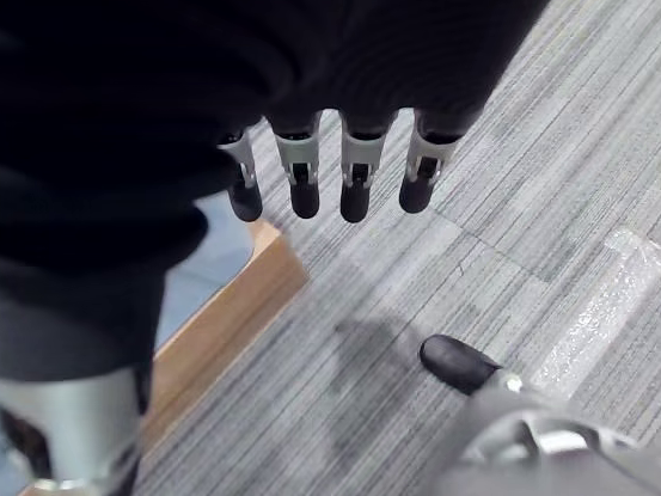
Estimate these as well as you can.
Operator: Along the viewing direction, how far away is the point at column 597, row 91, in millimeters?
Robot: roughly 687mm
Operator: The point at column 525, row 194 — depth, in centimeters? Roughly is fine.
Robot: roughly 63cm
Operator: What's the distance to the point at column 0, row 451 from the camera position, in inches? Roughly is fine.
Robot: roughly 14in
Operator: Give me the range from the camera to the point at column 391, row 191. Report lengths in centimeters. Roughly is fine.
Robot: roughly 67cm
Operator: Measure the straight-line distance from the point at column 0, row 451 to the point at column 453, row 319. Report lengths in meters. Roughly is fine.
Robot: roughly 0.57m
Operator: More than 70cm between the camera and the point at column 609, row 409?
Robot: nope
